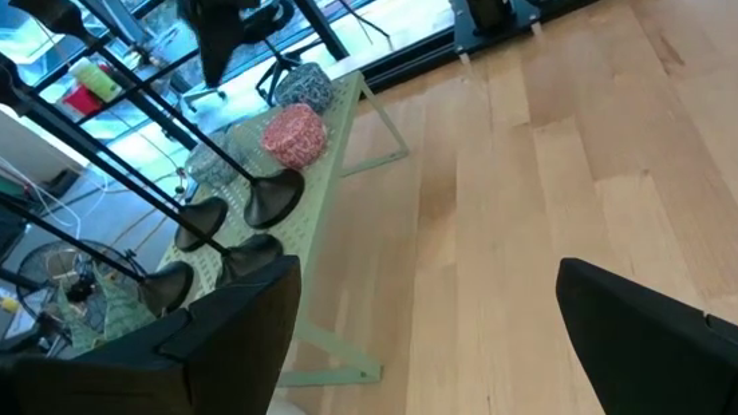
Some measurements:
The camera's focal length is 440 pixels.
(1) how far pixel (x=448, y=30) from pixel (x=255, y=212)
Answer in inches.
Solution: 18.4 in
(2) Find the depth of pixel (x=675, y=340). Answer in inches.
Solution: 2.6 in
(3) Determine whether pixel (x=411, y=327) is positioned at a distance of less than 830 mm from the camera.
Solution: Yes
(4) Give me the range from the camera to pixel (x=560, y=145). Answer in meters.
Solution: 0.456 m
